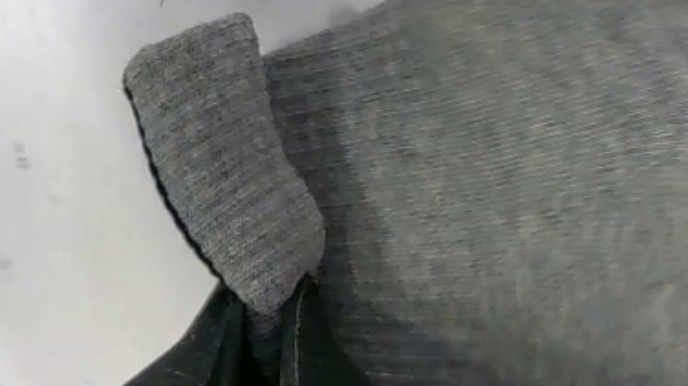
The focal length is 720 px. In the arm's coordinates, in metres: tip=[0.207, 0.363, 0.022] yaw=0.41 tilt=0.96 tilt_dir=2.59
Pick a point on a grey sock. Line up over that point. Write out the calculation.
Grey sock: pixel (580, 156)
Going straight down, the gripper lands at: (307, 285)
Offset right in the image ≈ 0.057 m
Offset up in the image ≈ 0.031 m
Image right, in the arm's axes = (cos(yaw), sin(yaw)) = (cos(0.41), sin(0.41)) = (0.917, 0.399)
Image up, in the arm's axes = (-sin(yaw), cos(yaw)) = (-0.399, 0.917)
Move = offset right × image right + offset up × image up = 0.057 × (0.917, 0.399) + 0.031 × (-0.399, 0.917) = (0.040, 0.051) m
Goal = tip + move = (0.207, 0.363) + (0.040, 0.051) = (0.247, 0.414) m
Length of the move = √(0.040² + 0.051²) = 0.065 m
Lined up before the move (within 0.02 m)? 0.065 ≥ 0.02, so no
